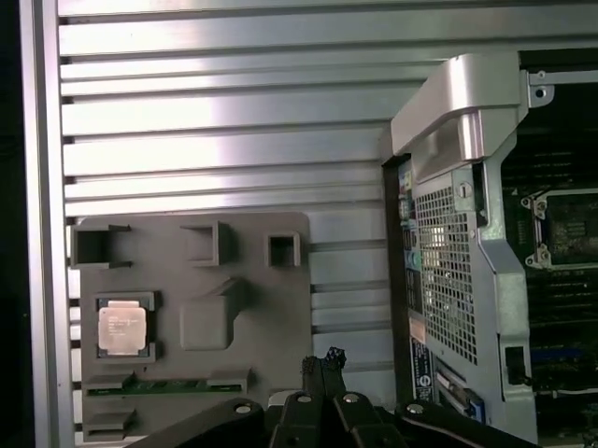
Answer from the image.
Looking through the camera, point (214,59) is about 37 cm away.
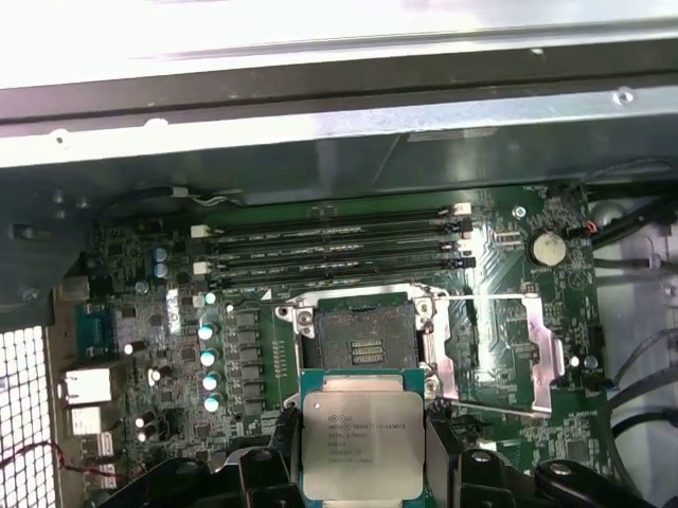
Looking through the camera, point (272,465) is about 11 cm away.
